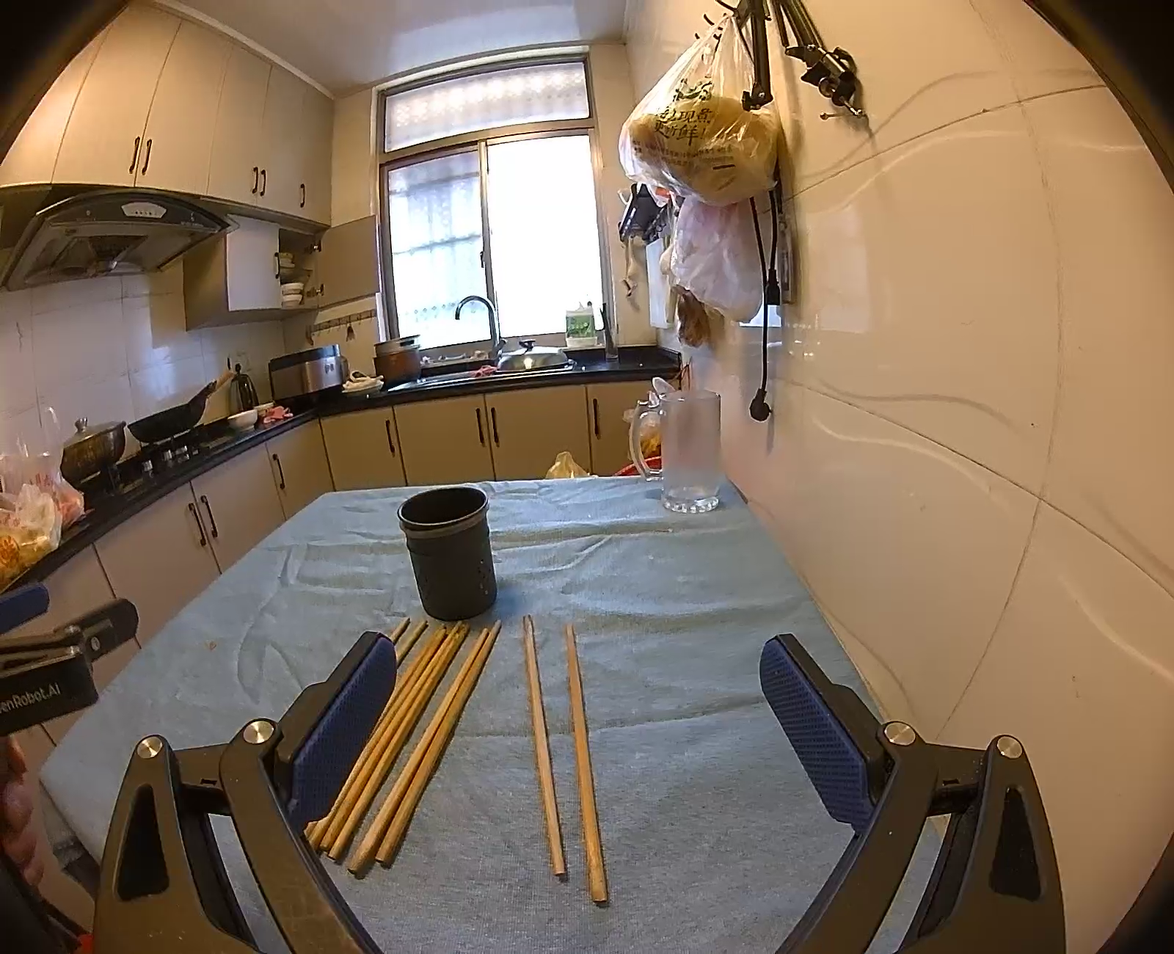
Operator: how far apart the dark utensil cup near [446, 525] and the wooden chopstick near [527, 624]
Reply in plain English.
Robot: Somewhere around 11.0 centimetres.
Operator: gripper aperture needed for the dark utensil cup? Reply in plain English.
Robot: My estimate is 7.1 centimetres.
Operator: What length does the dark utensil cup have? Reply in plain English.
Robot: Somewhere around 12.5 centimetres.
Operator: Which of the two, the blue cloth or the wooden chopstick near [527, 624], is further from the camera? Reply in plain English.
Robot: The wooden chopstick is more distant.
